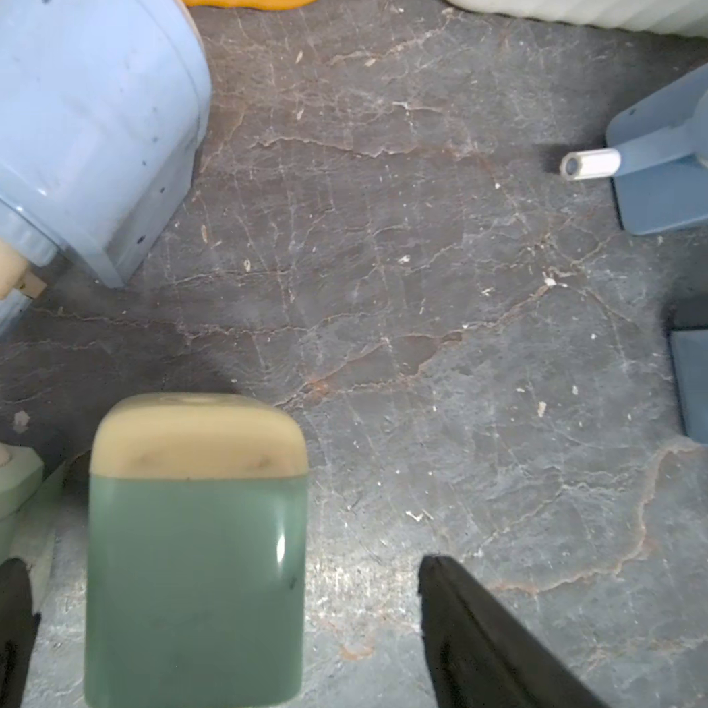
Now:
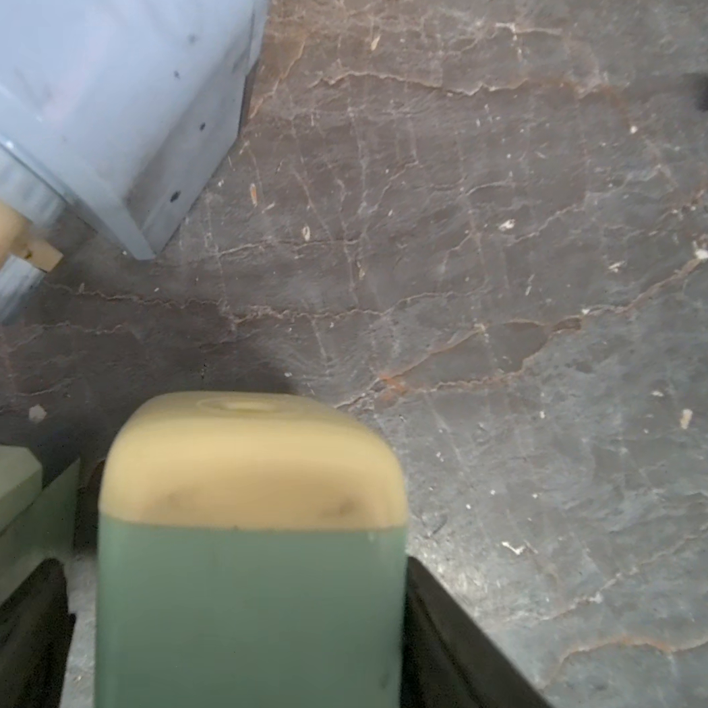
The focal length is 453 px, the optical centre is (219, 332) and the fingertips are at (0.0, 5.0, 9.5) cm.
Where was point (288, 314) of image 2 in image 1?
[233, 331]
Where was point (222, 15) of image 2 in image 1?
[176, 121]
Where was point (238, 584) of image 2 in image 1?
[190, 518]
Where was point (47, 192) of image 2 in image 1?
[48, 243]
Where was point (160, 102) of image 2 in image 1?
[132, 182]
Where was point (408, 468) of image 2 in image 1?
[331, 455]
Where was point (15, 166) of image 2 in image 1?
[27, 226]
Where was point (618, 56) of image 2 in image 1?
[485, 130]
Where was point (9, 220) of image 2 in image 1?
[17, 263]
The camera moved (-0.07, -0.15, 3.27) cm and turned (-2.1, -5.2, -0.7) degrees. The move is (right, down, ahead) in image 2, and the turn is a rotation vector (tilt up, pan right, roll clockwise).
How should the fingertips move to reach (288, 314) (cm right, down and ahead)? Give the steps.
Match in image 1: (233, 331)
Lens distortion: small, but non-square pixels can throw off triangulation
Estimated depth ≈ 15.2 cm
Right of the camera = (x - centre x) * depth / focal length = (288 - 219) * 15.2 / 453 = 2.3 cm
Down from the camera = (y - centre y) * depth / focal length = (314 - 332) * 15.2 / 453 = -0.6 cm
From the fingertips = (right, down, depth) - fingertips = (2.3, -0.6, 15.2) - (0.0, 5.0, 9.5) = (2.3, -5.6, 5.7) cm
Would the fingertips close on that exact spot? no
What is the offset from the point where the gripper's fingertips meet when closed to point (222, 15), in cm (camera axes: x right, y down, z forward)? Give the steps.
Match in image 1: (176, 121)
Lens distortion: small
With the camera's turn undone = (176, 121) rotated by (2.1, 5.2, 0.7) degrees = (220, 101)
Shift in y = 101 - 15 = 86 px
Pixels from centre = 101 - 332 = -231 px
Depth = (focal length * move down - pixels from centre * move ahead) / shift = (453 * (-0.15) - (-231) * 3.27) / 86 = (-67.95 - (-755.37)) / 86 = 687.42 / 86 = 8.0 cm
Right of the camera ≈ 0.0 cm
Down from the camera ≈ -5.2 cm
From the fingertips = (right, down, depth) - fingertips = (0.0, -5.2, 8.0) - (0.0, 5.0, 9.5) = (0.0, -10.2, -1.5) cm
Would the fingertips close on that exact spot? no
